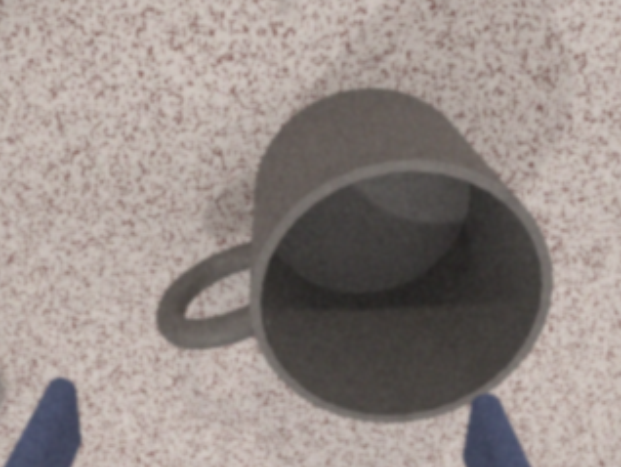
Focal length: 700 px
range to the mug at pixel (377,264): 280 mm
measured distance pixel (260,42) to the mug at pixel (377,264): 96 mm
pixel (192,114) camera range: 255 mm
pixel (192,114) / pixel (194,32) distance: 29 mm
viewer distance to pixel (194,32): 243 mm
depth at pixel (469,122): 263 mm
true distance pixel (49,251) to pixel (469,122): 168 mm
